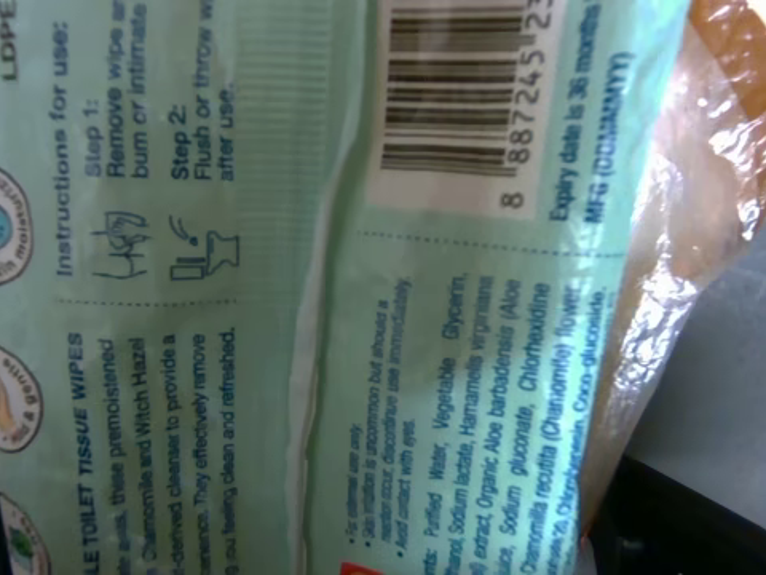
<question>What's the gripper-frame vertical offset between the gripper's line and the brown wrapper seen at x=757, y=146, in cm?</question>
<answer>up by 6.0</answer>
<question>Can you see if the brown wrapper seen at x=757, y=146 is left of the fingertips? Answer yes or no.</question>
<answer>no</answer>
